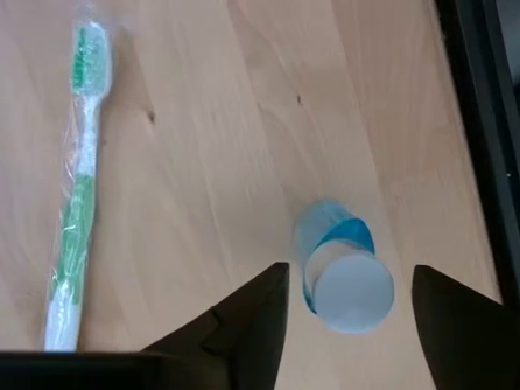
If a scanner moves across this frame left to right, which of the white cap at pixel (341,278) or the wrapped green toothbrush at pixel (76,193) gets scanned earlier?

The wrapped green toothbrush.

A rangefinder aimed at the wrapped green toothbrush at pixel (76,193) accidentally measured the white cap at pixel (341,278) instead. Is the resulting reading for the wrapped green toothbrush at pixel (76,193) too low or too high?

Too low.

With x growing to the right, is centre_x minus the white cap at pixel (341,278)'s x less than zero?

Yes.

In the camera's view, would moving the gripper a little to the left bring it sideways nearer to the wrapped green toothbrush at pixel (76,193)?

Yes.

